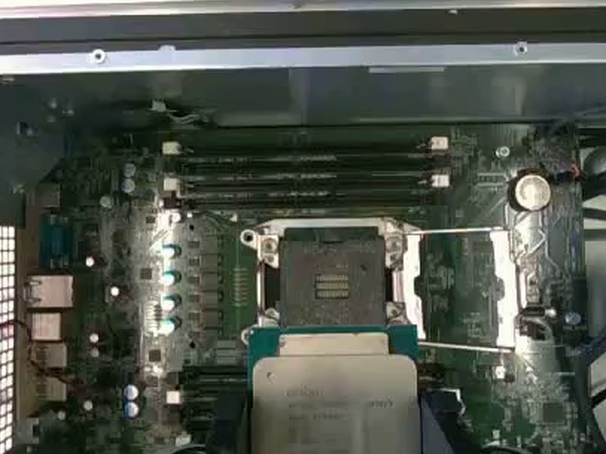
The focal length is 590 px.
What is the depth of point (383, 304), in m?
0.327
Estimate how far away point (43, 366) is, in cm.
31.8
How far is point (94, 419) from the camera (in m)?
0.330
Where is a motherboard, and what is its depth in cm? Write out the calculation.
Pixel: (189, 237)
Edge pixels: (29, 302), (585, 302)
Size in the image = 585 − 29 = 556 px
True size ≈ 30.2 cm
Distance from the camera = focal length × true size ÷ size in the image = 590 × 30.2 ÷ 556 = 32.0 cm
